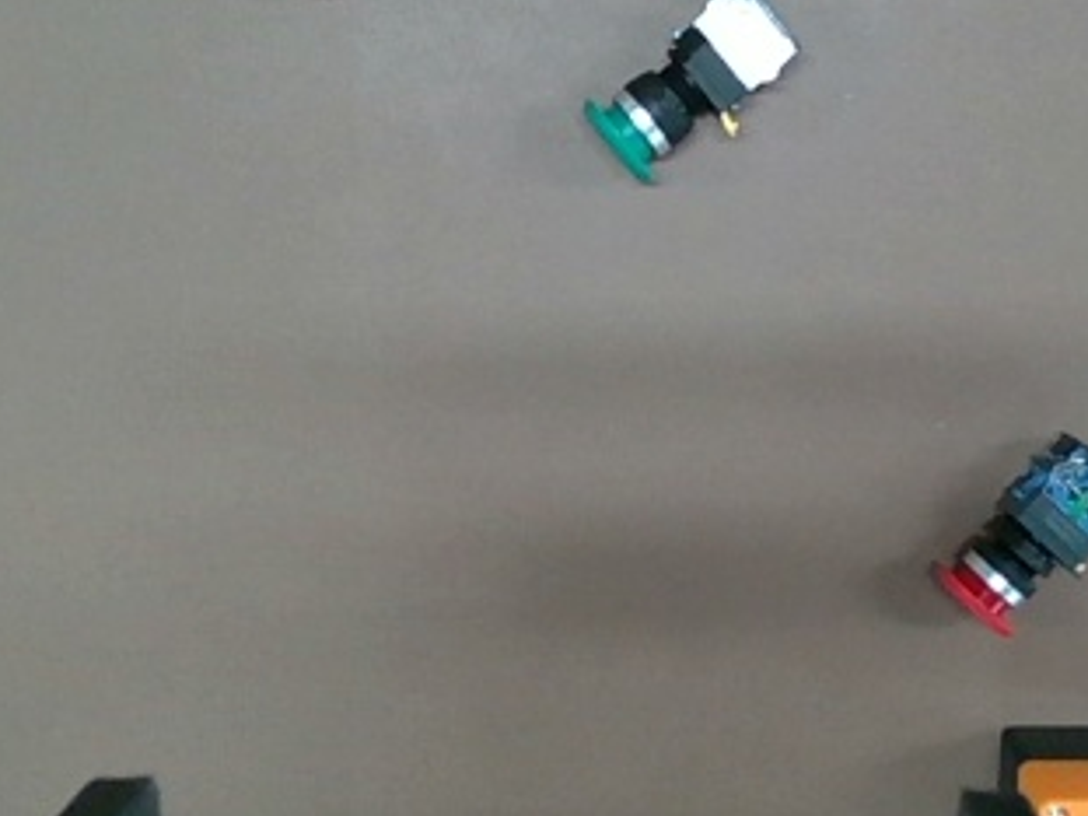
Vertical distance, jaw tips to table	15 in
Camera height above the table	21 in
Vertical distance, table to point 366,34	0 in
